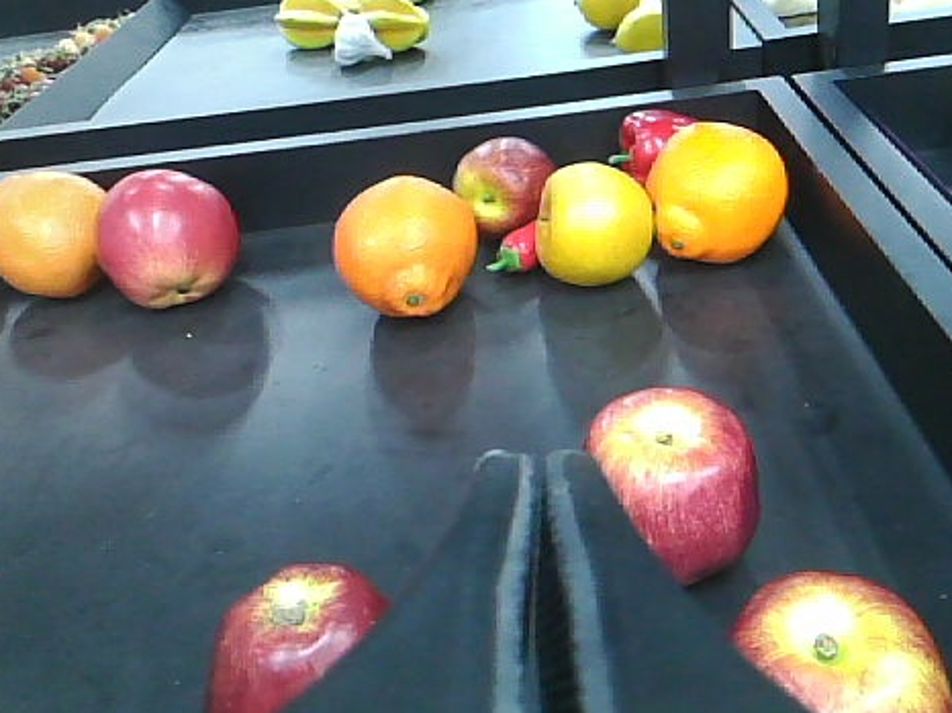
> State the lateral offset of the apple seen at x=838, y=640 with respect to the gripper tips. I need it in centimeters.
Taken left-right from the claw, the apple seen at x=838, y=640 is located 9.4cm to the right.
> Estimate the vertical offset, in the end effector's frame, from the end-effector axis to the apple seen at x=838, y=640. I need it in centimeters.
In the tool frame, the vertical correction needed to align with the apple seen at x=838, y=640 is 15.0cm down.
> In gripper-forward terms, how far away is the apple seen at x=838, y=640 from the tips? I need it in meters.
The remaining forward travel before the fingers are even with the apple seen at x=838, y=640 is 0.151m.
